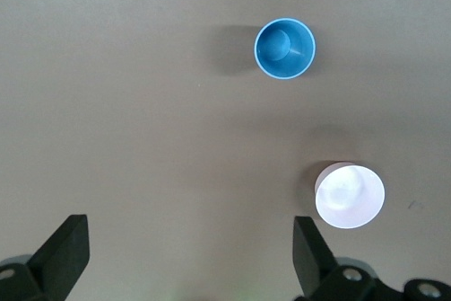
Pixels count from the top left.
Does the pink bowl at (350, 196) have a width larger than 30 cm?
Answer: no
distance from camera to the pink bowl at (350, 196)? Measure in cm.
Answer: 63.1 cm
